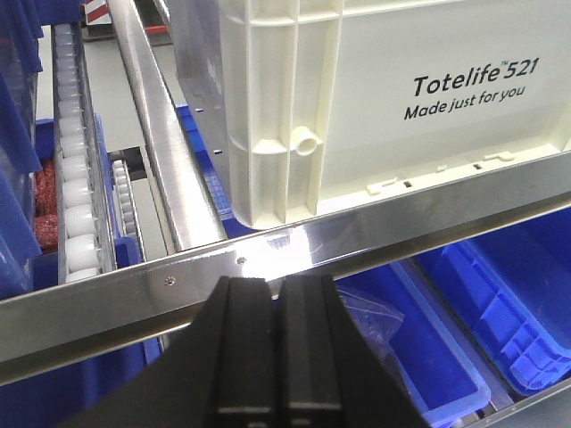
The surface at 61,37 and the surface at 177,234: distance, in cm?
44.6 centimetres.
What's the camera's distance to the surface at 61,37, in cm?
62.6 centimetres.
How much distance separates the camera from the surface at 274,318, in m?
0.094 metres.
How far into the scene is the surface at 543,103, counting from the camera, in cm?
38.7 centimetres.
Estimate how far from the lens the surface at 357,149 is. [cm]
34.0 centimetres.
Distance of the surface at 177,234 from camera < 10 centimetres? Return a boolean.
False
